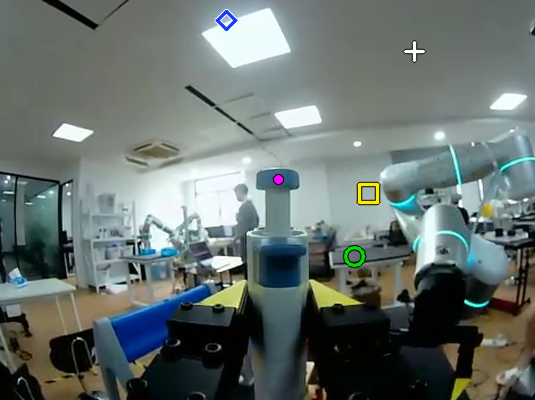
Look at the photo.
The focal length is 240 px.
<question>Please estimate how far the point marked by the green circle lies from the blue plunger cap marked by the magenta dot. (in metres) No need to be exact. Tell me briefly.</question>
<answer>2.2 meters or so.</answer>
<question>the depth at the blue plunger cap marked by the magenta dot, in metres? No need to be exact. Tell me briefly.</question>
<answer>Depth: 0.1 meters.</answer>
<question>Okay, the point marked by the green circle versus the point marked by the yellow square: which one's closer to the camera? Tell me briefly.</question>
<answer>The point marked by the green circle is closer.</answer>
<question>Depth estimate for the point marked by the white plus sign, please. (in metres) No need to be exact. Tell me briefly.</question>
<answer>Depth: 1.8 meters.</answer>
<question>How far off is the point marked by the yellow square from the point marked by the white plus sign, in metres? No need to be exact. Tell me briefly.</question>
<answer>I'd say 3.8 meters.</answer>
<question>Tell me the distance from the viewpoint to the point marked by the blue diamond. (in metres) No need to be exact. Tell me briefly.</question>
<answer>Depth: 1.4 meters.</answer>
